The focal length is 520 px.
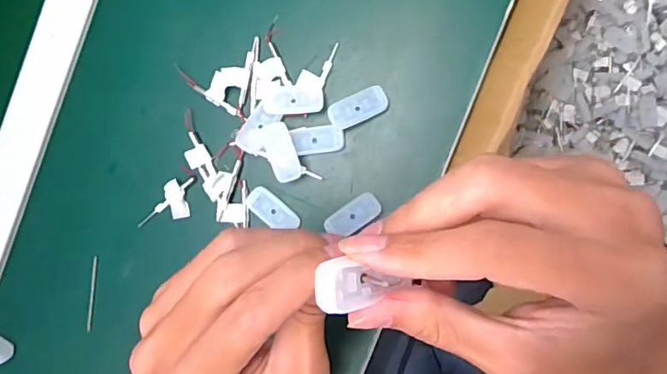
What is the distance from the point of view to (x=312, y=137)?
393 mm

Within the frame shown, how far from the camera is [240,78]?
15.73 inches

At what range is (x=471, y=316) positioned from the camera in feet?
0.636

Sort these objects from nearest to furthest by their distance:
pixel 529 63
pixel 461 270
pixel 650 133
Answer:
pixel 461 270 < pixel 529 63 < pixel 650 133

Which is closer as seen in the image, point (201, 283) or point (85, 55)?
point (201, 283)

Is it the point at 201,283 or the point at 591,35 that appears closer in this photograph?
the point at 201,283

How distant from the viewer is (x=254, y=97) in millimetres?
396

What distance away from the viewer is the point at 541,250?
0.538 ft

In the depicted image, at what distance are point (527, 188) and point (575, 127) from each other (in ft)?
2.192

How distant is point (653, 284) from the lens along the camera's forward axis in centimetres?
16.0

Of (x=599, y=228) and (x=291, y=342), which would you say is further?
(x=291, y=342)

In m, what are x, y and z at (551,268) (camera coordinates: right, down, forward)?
(0.068, 0.025, 0.162)

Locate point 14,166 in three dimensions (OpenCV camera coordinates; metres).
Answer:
(-0.276, -0.017, 0.450)

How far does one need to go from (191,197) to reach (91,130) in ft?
0.356

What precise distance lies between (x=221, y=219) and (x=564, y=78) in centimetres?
57.0

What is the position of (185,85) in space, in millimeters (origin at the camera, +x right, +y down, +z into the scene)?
(-116, -80, 409)

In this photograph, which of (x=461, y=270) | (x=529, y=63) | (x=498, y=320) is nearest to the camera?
(x=461, y=270)

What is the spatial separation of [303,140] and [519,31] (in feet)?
0.593

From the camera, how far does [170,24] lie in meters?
0.418

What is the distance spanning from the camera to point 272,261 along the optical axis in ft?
0.649

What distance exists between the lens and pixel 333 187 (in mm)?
396

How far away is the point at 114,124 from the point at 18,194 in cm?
11.1

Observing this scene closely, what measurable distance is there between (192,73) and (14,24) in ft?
0.943
